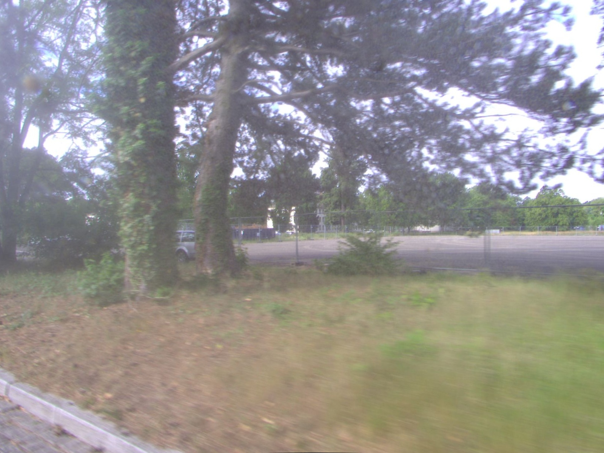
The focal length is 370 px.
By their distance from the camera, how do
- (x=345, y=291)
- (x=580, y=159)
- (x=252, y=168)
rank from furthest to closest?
(x=252, y=168) → (x=580, y=159) → (x=345, y=291)

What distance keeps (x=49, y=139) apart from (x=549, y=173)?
16.4 m

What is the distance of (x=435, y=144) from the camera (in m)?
8.29

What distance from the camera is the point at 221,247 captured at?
8.21 metres

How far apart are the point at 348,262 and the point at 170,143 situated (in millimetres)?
6519

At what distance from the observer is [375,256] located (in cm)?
1007

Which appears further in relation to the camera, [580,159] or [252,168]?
[252,168]

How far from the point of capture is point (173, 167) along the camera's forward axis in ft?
21.5

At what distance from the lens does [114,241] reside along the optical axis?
12858 millimetres

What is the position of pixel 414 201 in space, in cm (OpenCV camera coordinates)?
(315, -68, 1028)

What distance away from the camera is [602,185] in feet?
25.0

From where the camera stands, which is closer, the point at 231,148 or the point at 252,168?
the point at 231,148

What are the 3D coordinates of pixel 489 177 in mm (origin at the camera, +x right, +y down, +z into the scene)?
(4360, -1089, 8529)

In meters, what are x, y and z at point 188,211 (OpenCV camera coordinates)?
(-2.04, -0.25, 6.74)

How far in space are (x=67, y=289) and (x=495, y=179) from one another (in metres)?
9.44

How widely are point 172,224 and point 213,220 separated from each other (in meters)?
2.04

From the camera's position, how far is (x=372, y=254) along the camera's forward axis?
1122 cm

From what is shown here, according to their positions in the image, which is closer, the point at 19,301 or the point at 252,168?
the point at 19,301

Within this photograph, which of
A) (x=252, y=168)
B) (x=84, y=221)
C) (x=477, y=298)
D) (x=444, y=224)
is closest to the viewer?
(x=477, y=298)

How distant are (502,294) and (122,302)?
6235mm

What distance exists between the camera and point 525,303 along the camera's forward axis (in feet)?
18.6

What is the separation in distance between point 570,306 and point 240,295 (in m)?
4.92

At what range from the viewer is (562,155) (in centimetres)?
776
